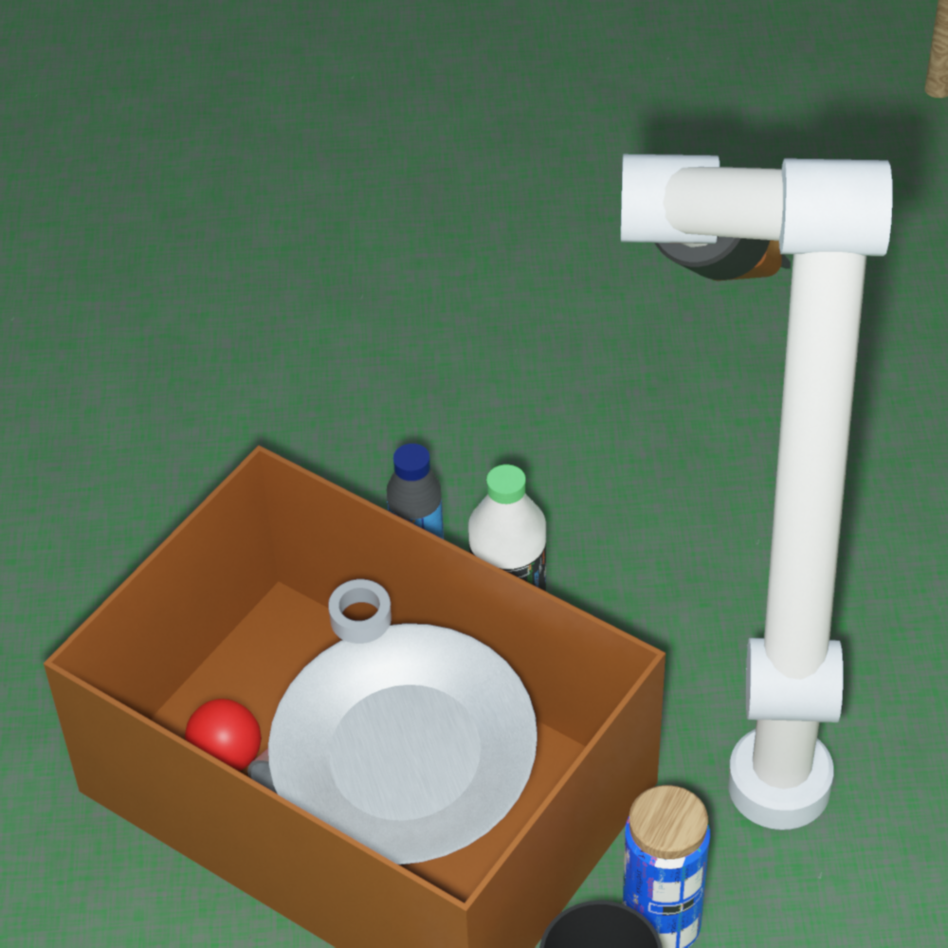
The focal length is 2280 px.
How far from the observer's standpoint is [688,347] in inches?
83.79

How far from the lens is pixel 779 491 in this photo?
62.57 inches

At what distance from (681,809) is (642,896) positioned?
0.258 feet

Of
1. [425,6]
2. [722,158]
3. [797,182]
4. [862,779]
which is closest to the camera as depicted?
[797,182]

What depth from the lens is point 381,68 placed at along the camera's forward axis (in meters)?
2.413

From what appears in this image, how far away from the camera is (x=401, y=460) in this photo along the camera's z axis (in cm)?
187.1

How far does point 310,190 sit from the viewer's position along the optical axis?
2.288m

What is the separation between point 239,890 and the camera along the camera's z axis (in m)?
1.754

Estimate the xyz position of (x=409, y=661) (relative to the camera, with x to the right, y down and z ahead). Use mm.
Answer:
(-50, 145, 1768)

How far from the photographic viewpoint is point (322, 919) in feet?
5.569

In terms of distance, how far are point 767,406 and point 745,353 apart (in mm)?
70

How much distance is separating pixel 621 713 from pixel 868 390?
56.1cm

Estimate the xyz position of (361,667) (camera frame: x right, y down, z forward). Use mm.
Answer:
(-87, 150, 1766)

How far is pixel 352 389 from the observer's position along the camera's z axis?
82.83 inches

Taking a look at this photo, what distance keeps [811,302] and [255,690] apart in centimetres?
62.6

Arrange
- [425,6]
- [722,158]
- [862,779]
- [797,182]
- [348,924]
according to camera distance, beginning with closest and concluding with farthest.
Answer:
[797,182], [348,924], [862,779], [722,158], [425,6]

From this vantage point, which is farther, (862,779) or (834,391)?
(862,779)

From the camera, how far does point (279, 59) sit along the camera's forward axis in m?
2.428

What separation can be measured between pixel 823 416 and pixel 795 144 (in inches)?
32.99

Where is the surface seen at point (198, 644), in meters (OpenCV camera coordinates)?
(-0.226, 0.140, 1.876)

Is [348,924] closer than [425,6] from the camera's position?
Yes

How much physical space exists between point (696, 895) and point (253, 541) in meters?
0.482
